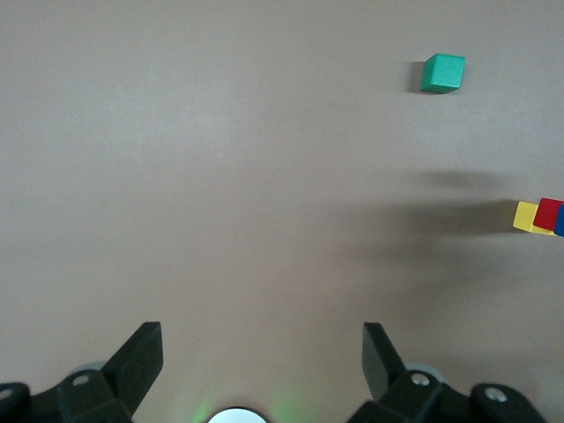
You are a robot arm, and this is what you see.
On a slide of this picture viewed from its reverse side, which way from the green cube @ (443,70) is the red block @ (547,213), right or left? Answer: left
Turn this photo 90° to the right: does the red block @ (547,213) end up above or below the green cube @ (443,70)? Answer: below
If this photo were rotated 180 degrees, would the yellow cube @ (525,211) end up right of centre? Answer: no
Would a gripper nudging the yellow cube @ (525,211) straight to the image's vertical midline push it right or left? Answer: left
